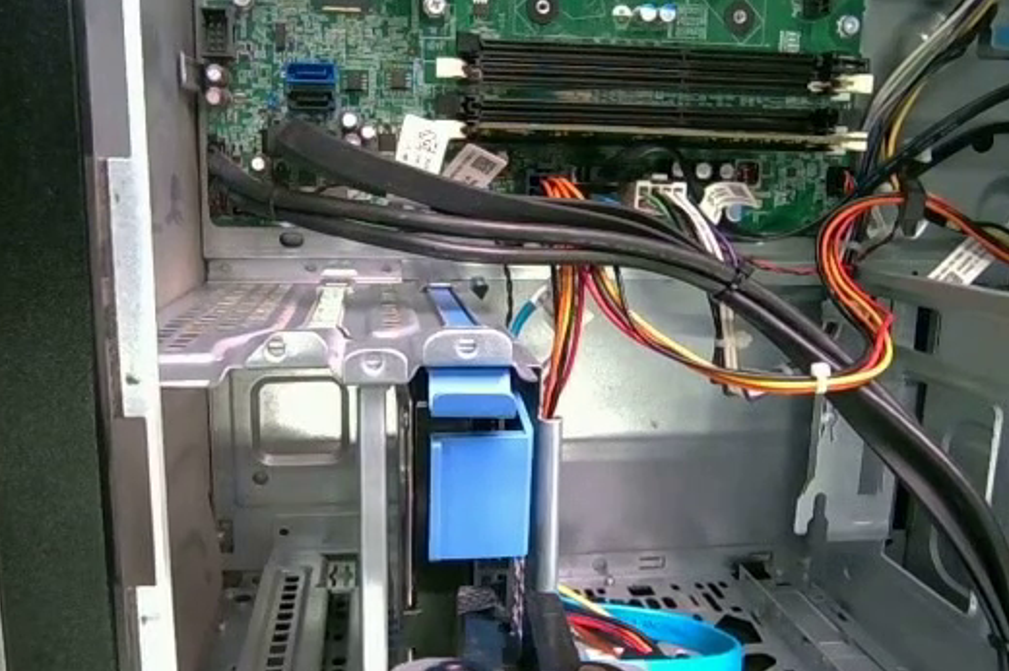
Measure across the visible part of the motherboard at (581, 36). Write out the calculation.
Real size ~ 24.2 cm
Opposite edges: (200, 36), (860, 36)
Size in pixels = 860 - 200 = 660 px
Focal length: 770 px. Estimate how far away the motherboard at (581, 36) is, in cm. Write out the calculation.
Depth = focal length * real size / size in pixels = 770 * 24.2 / 660 = 28.2 cm
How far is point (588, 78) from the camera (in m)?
0.273
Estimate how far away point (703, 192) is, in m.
0.280
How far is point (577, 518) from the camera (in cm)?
32.9
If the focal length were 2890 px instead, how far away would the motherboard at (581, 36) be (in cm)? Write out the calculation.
Depth = focal length * real size / size in pixels = 2890 * 24.2 / 660 = 106.0 cm
